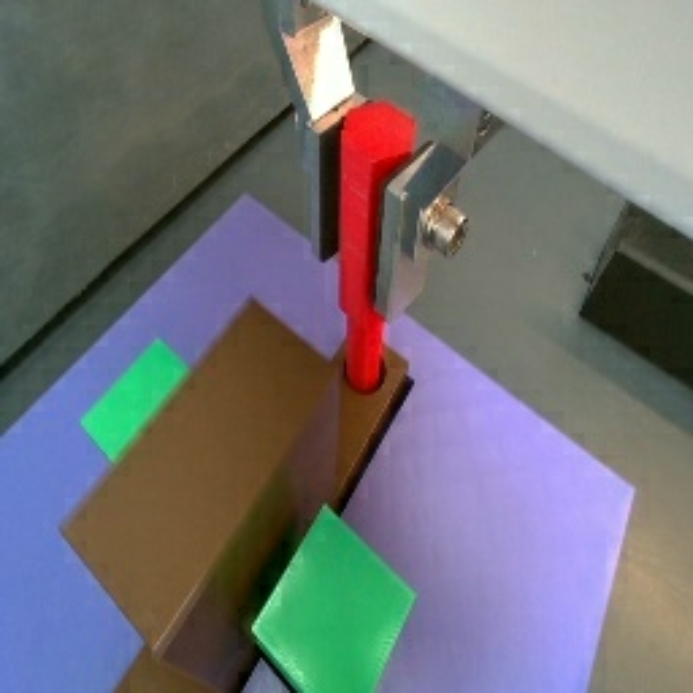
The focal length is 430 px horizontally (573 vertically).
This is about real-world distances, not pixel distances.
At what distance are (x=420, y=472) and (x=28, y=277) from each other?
25.2 centimetres

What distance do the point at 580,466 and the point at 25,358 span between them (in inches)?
12.28

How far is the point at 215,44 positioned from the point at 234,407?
0.31 metres

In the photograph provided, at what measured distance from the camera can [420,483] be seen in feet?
0.58

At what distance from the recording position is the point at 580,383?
0.880 ft

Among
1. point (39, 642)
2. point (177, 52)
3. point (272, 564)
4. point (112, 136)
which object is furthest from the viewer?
point (177, 52)

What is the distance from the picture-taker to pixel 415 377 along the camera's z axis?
20.1cm

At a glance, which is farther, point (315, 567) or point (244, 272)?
point (244, 272)

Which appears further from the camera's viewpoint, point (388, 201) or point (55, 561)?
point (55, 561)

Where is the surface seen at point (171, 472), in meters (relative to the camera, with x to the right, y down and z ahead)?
(-0.036, 0.020, 0.093)

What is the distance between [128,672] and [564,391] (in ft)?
0.83

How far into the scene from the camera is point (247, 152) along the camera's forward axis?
359 millimetres

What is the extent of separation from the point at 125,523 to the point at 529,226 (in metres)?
0.33

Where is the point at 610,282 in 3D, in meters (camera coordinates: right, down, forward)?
(0.173, -0.032, 0.266)

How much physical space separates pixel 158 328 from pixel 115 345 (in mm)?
20

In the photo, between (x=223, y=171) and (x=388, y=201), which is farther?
(x=223, y=171)

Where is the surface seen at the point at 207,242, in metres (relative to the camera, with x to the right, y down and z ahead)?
(-0.073, -0.045, 0.235)

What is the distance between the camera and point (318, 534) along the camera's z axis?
111mm

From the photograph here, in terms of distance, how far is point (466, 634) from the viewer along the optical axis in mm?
153

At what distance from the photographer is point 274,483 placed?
0.10 meters

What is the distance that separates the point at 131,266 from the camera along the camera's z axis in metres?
0.30

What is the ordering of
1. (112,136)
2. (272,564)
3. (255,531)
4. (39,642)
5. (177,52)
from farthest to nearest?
(177,52), (112,136), (39,642), (272,564), (255,531)

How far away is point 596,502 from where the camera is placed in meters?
0.18
